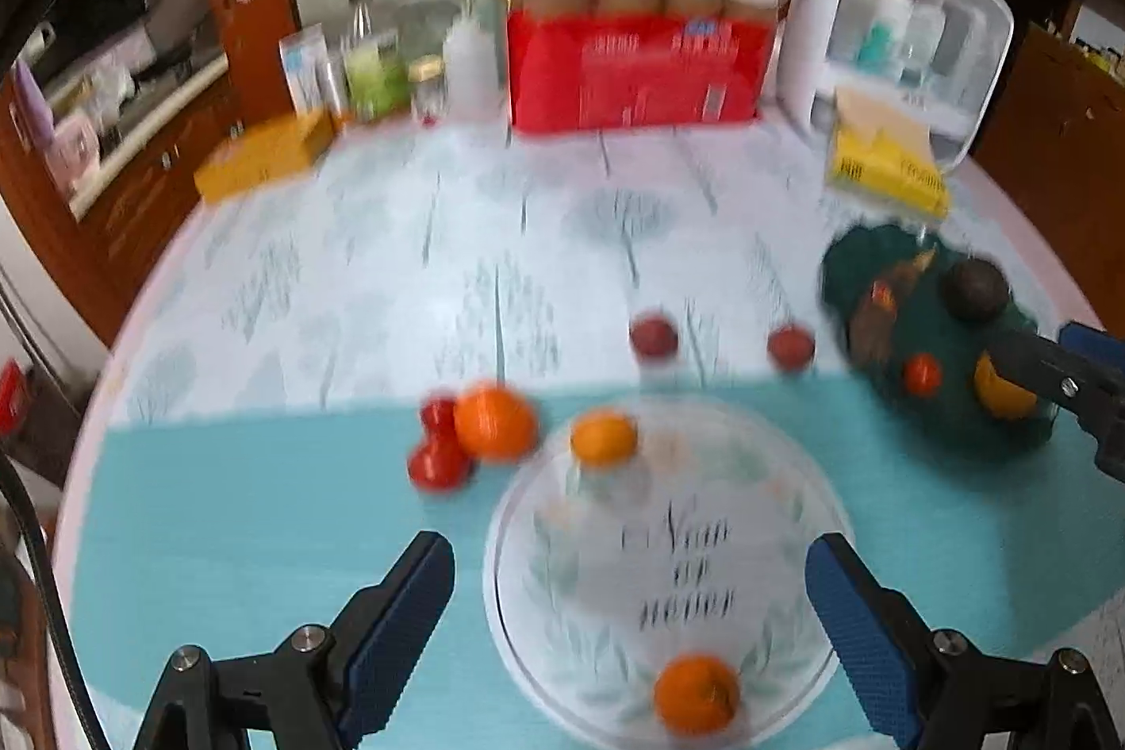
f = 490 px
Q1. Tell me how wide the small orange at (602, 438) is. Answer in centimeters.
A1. It's about 3.6 cm across.

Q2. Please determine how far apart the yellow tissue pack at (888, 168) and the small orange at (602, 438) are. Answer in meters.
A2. They're about 0.398 m apart.

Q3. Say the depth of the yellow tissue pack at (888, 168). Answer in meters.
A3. About 0.390 m from the camera.

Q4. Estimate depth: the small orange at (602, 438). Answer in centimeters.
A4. Somewhere near 25.2 cm.

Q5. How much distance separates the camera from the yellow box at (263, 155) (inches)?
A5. Close to 15.6 in.

